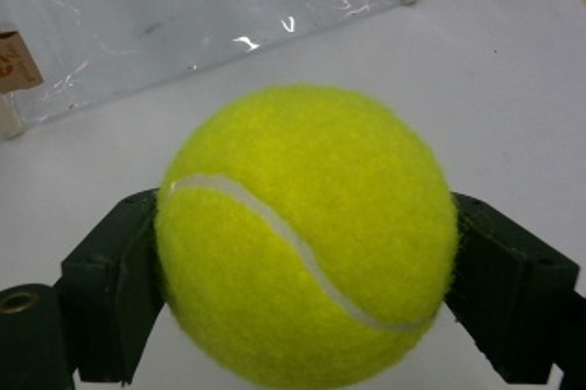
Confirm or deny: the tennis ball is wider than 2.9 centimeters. yep
